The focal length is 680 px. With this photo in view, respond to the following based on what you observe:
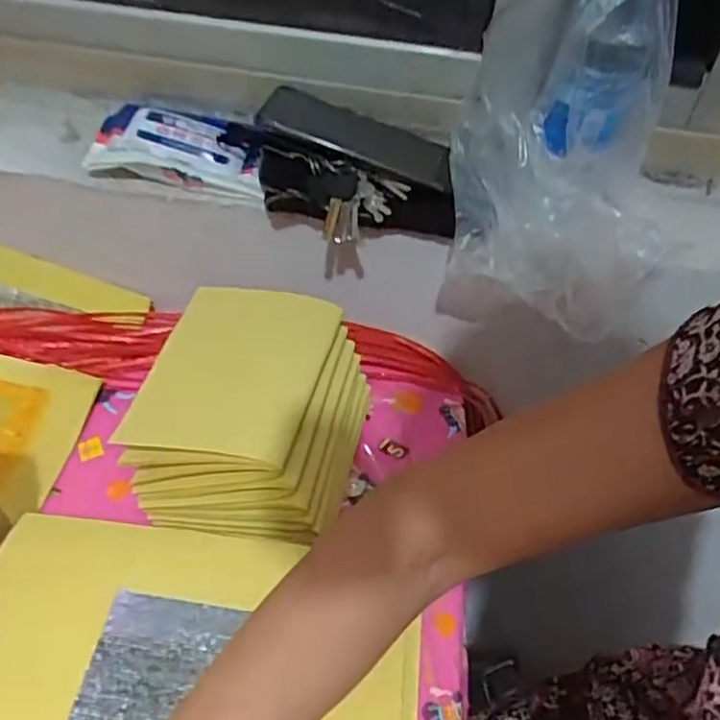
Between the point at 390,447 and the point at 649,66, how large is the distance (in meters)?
0.340

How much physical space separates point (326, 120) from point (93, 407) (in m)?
0.321

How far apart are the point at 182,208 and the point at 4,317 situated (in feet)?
0.624

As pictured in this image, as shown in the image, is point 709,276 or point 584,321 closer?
point 584,321

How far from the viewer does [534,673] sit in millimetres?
1003

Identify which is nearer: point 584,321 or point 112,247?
point 584,321

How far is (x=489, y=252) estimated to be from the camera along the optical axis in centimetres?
51.7

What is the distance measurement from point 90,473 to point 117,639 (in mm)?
197

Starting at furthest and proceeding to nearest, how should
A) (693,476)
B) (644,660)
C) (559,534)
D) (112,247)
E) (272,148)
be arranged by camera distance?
(112,247) → (272,148) → (644,660) → (559,534) → (693,476)

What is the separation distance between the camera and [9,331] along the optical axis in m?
0.597

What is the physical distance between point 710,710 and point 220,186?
490mm

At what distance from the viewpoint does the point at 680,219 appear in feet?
1.934

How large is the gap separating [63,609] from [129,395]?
244 mm

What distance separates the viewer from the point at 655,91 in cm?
48.1

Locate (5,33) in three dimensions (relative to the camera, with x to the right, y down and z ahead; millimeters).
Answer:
(-324, -299, 621)

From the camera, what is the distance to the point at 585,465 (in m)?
0.291

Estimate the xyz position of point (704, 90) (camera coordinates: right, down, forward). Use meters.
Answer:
(0.291, -0.228, 0.575)

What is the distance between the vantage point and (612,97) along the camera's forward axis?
0.481 m

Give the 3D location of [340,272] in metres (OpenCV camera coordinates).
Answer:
(-0.017, -0.077, 0.596)

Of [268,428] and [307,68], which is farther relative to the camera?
[307,68]

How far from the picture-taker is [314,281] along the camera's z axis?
24.17 inches

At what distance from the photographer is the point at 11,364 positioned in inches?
22.74

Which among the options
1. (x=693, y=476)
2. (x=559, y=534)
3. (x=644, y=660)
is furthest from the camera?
(x=644, y=660)
